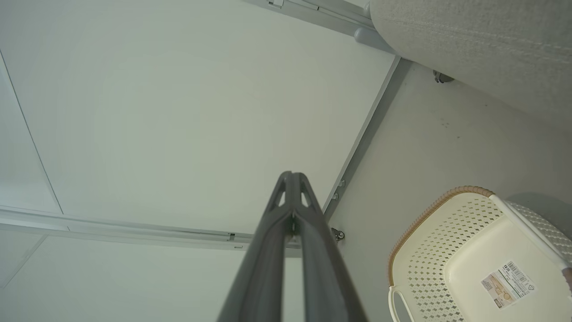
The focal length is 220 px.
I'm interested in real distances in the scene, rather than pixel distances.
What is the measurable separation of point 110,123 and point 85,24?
0.299m

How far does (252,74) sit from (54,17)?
562mm

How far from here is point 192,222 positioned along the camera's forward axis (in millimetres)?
1033

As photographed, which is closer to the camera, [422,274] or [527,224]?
[527,224]

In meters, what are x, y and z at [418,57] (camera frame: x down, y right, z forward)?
(-0.158, 0.204, 0.331)

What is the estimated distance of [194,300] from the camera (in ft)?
2.568

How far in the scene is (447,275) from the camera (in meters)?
0.475

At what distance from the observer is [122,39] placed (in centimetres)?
60.9

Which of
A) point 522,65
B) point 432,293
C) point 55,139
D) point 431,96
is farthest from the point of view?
point 55,139

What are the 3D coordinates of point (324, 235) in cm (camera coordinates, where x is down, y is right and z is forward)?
(2.5, 1.3, 7.1)

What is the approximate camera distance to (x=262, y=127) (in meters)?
0.800

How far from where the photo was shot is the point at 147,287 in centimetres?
78.5

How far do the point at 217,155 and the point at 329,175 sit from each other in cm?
47.3

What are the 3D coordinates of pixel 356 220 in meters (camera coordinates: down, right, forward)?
(0.249, 0.293, 0.905)

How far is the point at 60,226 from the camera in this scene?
910 mm

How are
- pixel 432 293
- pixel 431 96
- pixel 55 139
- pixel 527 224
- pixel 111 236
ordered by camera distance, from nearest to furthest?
pixel 527 224 < pixel 432 293 < pixel 431 96 < pixel 55 139 < pixel 111 236

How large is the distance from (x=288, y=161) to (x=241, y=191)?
253 millimetres

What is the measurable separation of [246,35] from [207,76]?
17.4 centimetres

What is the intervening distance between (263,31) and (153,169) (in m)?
0.651

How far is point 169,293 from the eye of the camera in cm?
78.0

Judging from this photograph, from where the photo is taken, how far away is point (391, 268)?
18.51 inches

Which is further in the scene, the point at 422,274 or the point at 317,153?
the point at 317,153

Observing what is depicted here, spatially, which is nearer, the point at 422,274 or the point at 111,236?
the point at 422,274
